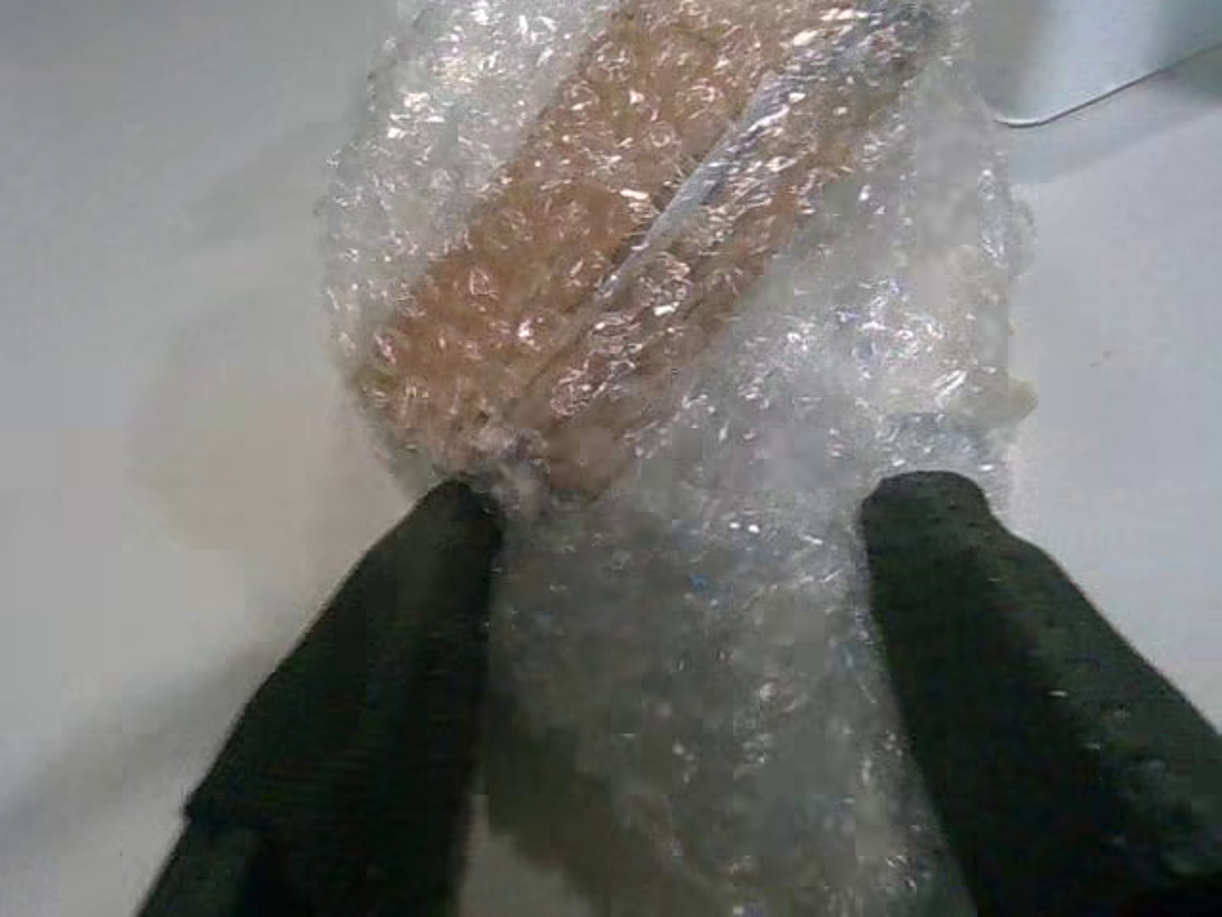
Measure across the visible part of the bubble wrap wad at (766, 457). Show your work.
Real size ≈ 7.8 cm
Opposite edges: (390, 457), (1001, 457)
Size in the image = 1001 - 390 = 611 px
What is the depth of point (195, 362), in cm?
16.2
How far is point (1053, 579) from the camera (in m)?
0.07
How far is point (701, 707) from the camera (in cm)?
8.1
